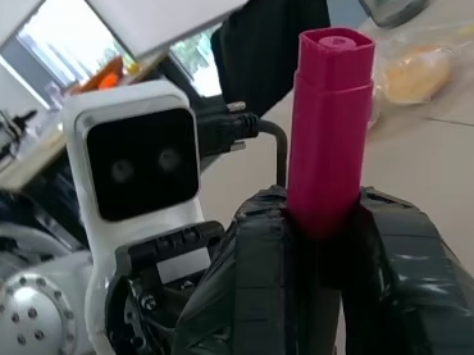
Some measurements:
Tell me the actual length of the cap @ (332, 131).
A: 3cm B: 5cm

A

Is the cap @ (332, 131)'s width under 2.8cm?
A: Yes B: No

A

